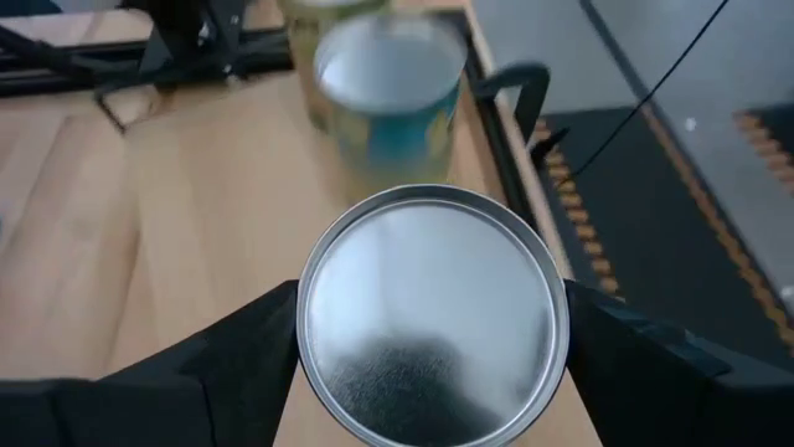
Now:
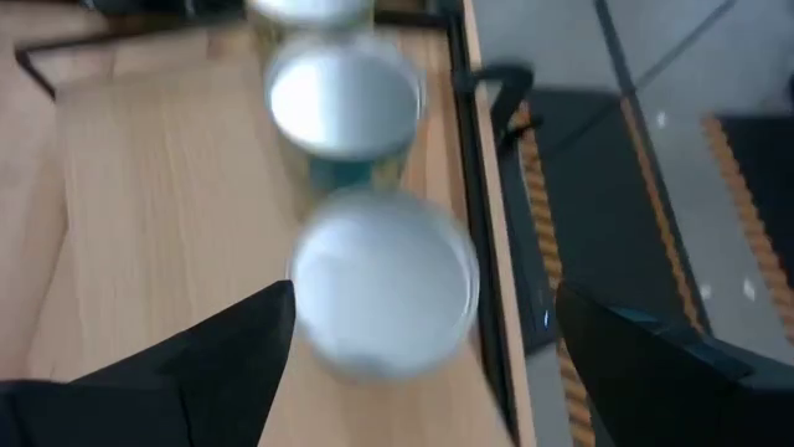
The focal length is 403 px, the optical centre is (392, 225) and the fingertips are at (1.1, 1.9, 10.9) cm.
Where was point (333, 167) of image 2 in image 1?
[390, 122]
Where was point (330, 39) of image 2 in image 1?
[374, 20]
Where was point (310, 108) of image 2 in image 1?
[361, 77]
